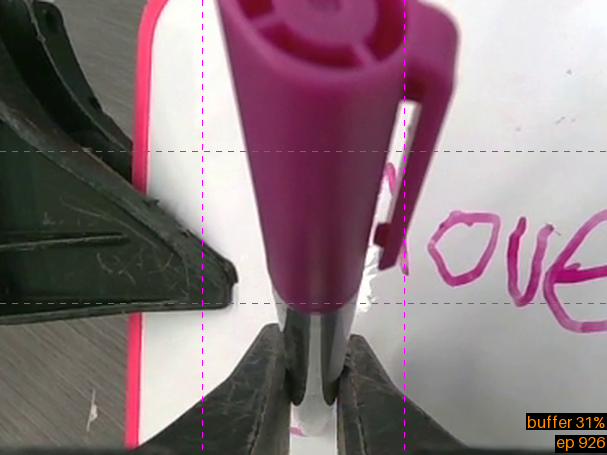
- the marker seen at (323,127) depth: 4.4 centimeters
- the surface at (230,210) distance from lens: 19.6 centimeters
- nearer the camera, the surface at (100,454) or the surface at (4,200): the surface at (100,454)
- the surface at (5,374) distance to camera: 39.9 centimeters
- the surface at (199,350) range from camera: 21.0 centimeters
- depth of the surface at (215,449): 7.8 centimeters
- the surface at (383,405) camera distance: 9.5 centimeters
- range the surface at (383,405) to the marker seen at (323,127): 6.3 centimeters
